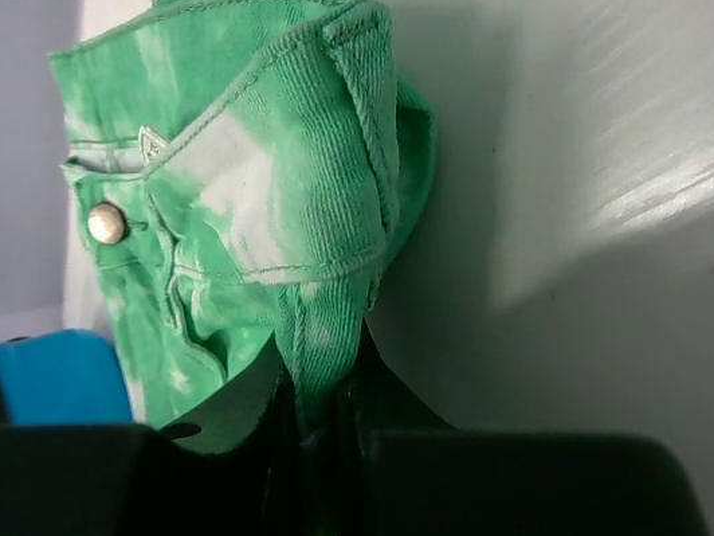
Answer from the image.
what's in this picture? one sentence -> A wrist-camera view of a dark gripper pinching a green and white denim garment on a pale, glossy surface.
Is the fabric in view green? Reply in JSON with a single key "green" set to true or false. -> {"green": true}
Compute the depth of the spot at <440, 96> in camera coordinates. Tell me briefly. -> The z-distance from the camera to the spot at <440, 96> is 12.0 centimetres.
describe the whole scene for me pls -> A green and white denim garment with a tie-dye look is bunched up in the dark gripper at the bottom of the frame. It lies over a smooth, shiny grey-white surface with light reflecting off the right side. Part of a bright blue object shows at the lower left.
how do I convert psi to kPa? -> Multiply the psi value by about 6.895 to get kPa.
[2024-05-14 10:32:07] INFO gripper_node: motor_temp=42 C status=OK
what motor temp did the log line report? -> The log line reported a motor temperature of 42 C.
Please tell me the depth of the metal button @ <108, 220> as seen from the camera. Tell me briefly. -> The camera sees the metal button @ <108, 220> at a depth of 19.5 centimetres.
